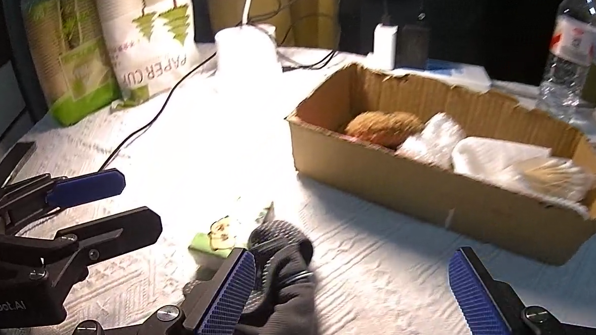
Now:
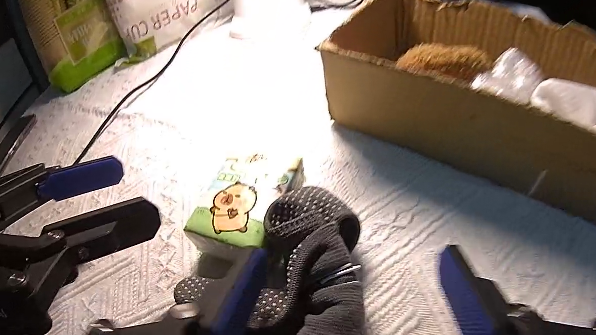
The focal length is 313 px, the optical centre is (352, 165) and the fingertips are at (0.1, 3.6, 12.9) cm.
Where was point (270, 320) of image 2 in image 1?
[251, 308]
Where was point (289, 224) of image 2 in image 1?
[264, 244]
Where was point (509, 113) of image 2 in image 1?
[422, 170]
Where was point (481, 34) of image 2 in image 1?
[418, 99]
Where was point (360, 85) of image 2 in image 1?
[316, 149]
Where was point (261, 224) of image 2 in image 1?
[245, 244]
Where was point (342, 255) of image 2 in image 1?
[301, 265]
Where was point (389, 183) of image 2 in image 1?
[337, 220]
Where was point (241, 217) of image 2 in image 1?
[231, 240]
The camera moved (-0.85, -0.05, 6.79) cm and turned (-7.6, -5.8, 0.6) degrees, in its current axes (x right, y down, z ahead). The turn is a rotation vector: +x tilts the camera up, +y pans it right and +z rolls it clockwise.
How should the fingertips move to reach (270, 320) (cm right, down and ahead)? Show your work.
Same point in image 1: (251, 308)
Lens distortion: significant, but it mostly cancels in the depth
Corrected for the turn = (251, 308) rotated by (7.6, 5.8, -0.6) degrees = (290, 258)
Disparity in y = 258 - 320 = -62 px
Pixels from centre = 258 - 165 = 93 px
Depth = (focal length × move down - pixels from centre × move ahead) / disparity = (313 × (-0.05) - 93 × 6.79) / (-62) = (-15.65 - 631.47) / (-62) = -647.12 / (-62) = 10.4 cm
Right of the camera ≈ -3.1 cm
Down from the camera ≈ 5.8 cm
From the fingertips = (right, down, depth) - fingertips = (-3.1, 5.8, 10.4) - (0.1, 3.6, 12.9) = (-3.2, 2.2, -2.5) cm
Would the fingertips close on that exact spot? maybe
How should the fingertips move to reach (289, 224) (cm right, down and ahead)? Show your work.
Same point in image 1: (264, 244)
Lens distortion: too large to triangulate
Depth by eye ≈ 13.2 cm
Right of the camera = (x - centre x) × depth / focal length = (289 - 352) × 13.2 / 313 = -2.7 cm
Down from the camera = (y - centre y) × depth / focal length = (224 - 165) × 13.2 / 313 = 2.5 cm
From the fingertips = (right, down, depth) - fingertips = (-2.7, 2.5, 13.2) - (0.1, 3.6, 12.9) = (-2.8, -1.1, 0.3) cm
Would the fingertips close on that exact spot? maybe
